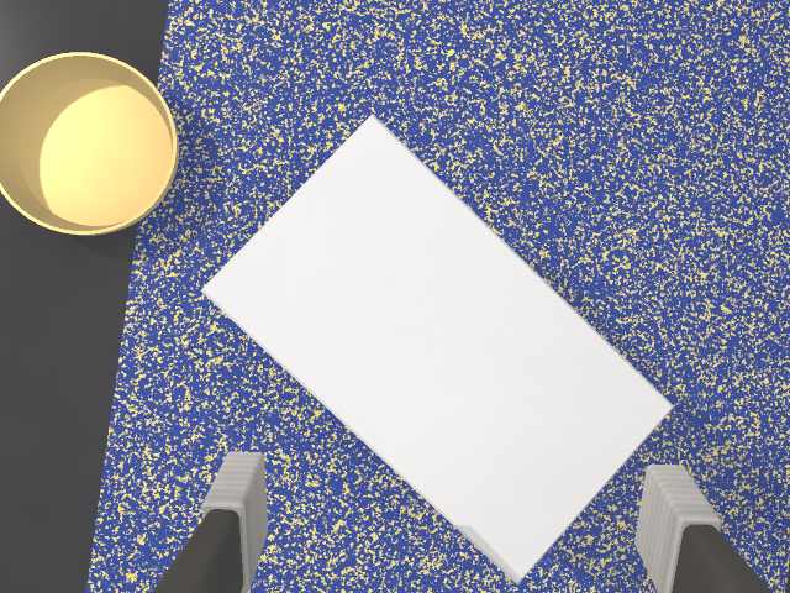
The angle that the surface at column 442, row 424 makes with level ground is 0 deg.
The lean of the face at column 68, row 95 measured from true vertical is 90 deg.
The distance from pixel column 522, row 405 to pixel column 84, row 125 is 0.19 m.
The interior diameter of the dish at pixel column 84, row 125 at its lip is 0.06 m.
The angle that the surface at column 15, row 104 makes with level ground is 76 deg.
